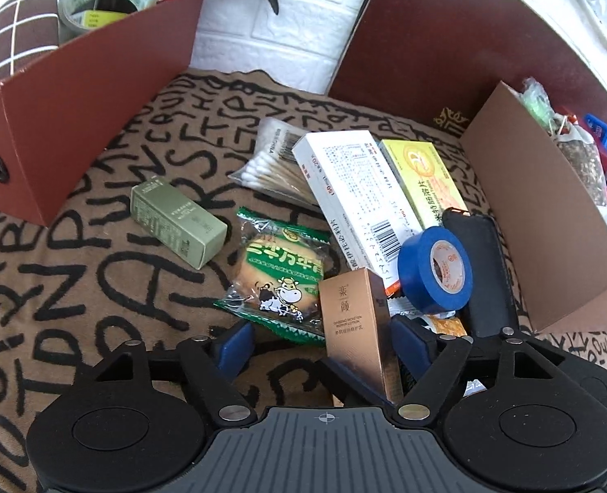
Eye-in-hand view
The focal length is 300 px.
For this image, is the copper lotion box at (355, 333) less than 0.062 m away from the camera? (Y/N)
N.
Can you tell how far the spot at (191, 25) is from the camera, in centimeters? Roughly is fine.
27 cm.
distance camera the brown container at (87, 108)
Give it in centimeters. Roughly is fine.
16 cm.
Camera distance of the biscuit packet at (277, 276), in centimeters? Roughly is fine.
17 cm.
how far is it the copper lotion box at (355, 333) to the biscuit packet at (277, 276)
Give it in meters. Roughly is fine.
0.05 m.
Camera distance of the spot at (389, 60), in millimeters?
326 mm.
